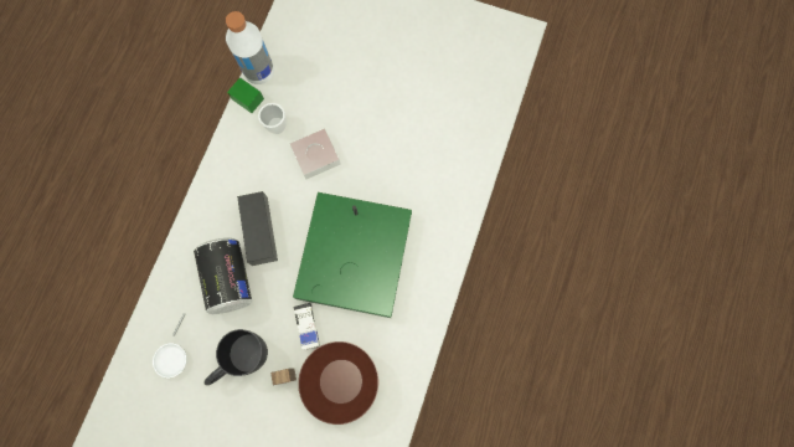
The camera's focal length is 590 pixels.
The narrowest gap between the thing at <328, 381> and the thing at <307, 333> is 21 millimetres.
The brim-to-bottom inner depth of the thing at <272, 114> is 42 millimetres.
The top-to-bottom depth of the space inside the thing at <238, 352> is 61 millimetres.
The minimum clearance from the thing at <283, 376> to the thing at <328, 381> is 11 millimetres.
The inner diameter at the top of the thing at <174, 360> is 51 millimetres.
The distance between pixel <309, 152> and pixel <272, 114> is 100 millimetres.
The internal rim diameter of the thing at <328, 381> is 122 millimetres.
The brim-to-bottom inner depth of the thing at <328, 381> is 43 millimetres.
